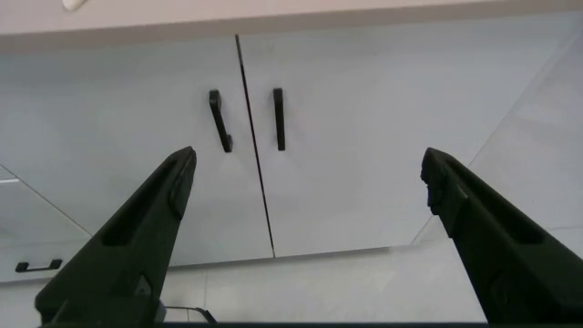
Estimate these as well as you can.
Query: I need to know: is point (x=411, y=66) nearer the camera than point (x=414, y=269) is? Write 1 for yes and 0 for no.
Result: 1
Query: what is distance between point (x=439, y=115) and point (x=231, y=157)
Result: That's roughly 12.4 inches.
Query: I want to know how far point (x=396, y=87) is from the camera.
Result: It's 15.0 inches away.
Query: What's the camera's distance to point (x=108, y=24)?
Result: It's about 11.3 inches away.
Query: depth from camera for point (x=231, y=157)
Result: Its depth is about 18.6 inches.
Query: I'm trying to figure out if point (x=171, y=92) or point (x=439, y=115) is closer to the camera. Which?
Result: Point (x=171, y=92) is in front.
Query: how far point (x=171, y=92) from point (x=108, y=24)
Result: About 3.8 inches, straight-line.
